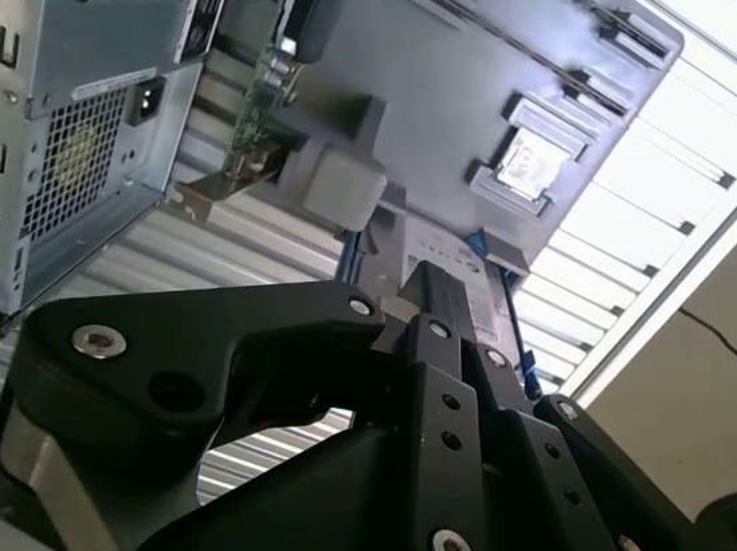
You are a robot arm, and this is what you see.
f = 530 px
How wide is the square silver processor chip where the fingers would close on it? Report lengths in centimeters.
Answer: 3.7 cm
